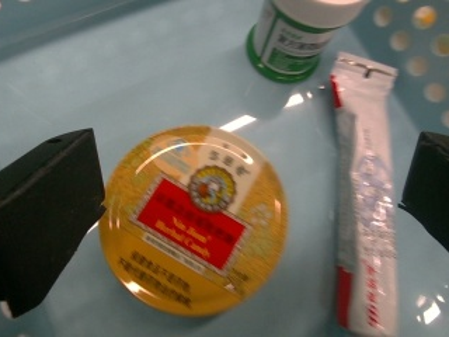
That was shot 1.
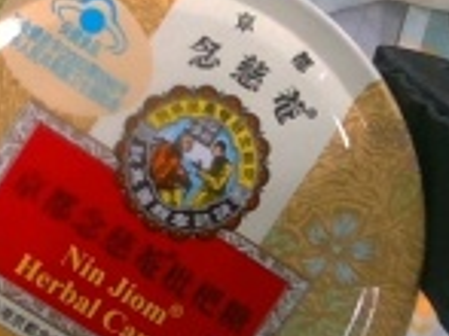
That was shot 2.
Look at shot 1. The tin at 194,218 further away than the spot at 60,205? Yep
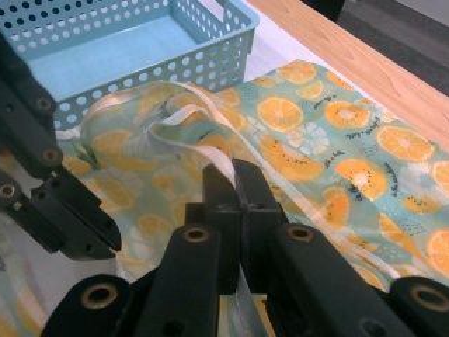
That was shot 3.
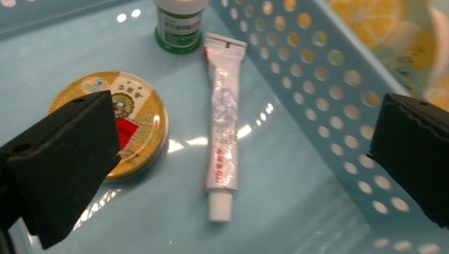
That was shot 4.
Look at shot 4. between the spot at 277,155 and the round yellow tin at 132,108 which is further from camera spot at 277,155
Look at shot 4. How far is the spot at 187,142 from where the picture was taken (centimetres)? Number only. 18.3
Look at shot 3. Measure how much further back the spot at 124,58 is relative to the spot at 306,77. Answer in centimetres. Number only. 5.9
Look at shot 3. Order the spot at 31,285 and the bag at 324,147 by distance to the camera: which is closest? spot at 31,285
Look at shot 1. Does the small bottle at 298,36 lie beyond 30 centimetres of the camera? Nope
